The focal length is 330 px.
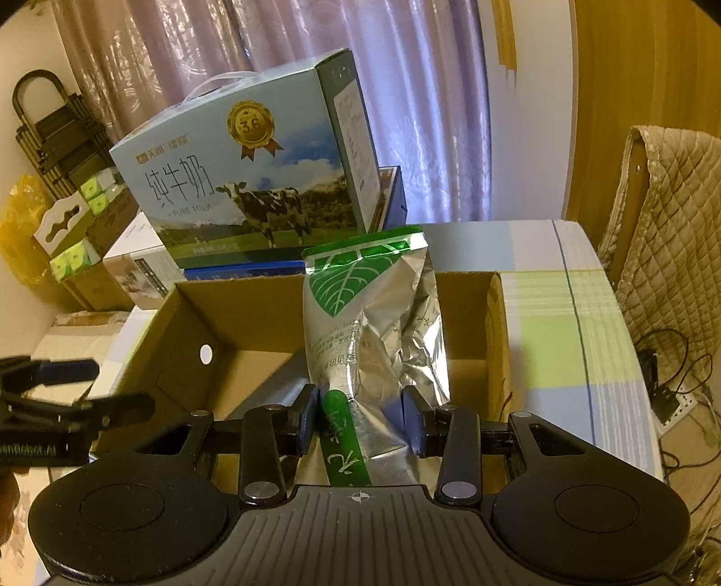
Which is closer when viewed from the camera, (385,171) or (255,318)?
(255,318)

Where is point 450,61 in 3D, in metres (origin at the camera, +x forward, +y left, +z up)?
(0.888, -0.310, 0.854)

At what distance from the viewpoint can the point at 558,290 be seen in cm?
37.7

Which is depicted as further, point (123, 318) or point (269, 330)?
point (123, 318)

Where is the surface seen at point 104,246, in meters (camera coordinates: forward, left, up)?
(0.896, 0.869, 0.225)

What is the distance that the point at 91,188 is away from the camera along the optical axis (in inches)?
39.16

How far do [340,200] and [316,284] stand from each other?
0.167 meters

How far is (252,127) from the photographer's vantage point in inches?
9.94

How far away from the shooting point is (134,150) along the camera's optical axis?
279 mm

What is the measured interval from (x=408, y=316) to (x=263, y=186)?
0.226m

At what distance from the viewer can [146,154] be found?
11.12 inches

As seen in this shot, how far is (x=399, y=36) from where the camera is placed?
0.860m

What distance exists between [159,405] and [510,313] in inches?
16.18

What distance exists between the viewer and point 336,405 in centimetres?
12.3

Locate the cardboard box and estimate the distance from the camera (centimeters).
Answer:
(253,298), 32.9 centimeters

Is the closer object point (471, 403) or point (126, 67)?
point (471, 403)

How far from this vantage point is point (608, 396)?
27.5cm
